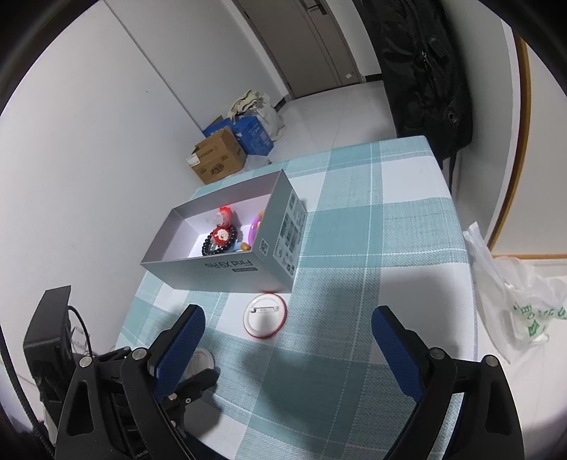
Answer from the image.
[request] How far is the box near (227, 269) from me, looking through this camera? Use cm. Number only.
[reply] 16.9
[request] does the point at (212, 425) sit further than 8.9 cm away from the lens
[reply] Yes
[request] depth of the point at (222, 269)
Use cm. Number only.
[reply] 17.1
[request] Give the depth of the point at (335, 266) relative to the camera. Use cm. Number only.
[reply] 17.9
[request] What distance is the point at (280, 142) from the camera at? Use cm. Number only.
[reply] 143.1
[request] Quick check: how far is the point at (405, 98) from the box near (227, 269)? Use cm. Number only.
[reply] 41.2
